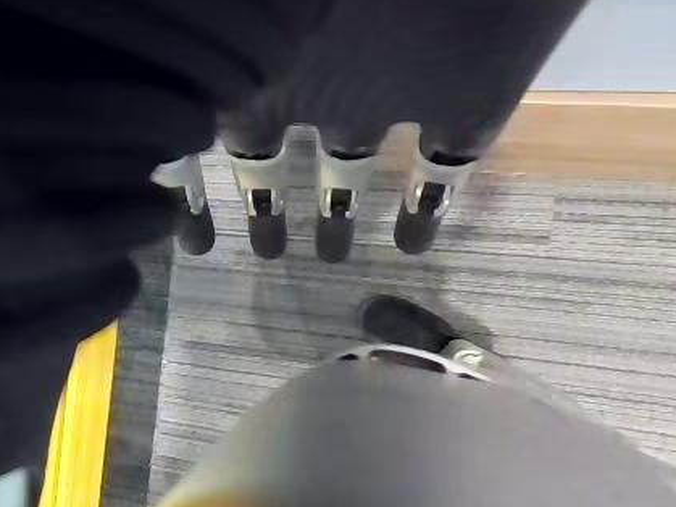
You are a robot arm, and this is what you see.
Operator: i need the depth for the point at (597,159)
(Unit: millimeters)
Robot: 536 mm
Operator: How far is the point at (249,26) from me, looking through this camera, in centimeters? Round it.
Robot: 7 cm
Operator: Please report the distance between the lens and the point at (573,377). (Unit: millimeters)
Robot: 549 mm
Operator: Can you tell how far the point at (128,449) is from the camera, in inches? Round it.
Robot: 24 in
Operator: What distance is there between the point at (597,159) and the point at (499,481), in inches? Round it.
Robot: 19 in
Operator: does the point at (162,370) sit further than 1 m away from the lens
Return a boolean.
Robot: False
